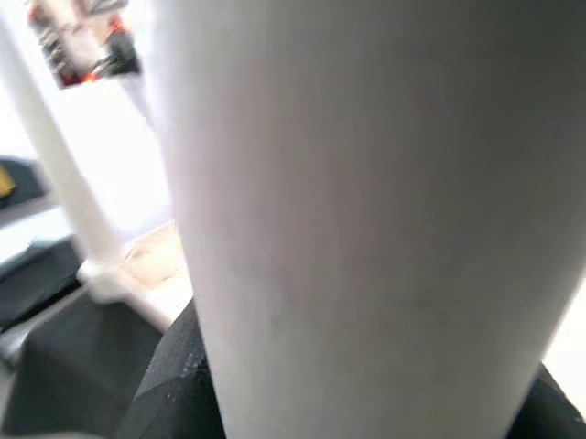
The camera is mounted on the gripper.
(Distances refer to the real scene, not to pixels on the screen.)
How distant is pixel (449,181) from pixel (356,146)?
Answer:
1.2 cm
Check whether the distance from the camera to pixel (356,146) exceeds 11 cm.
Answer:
nope
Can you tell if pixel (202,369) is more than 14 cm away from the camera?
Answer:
nope
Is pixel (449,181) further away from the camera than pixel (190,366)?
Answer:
nope
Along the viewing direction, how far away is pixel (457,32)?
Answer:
4.4 cm
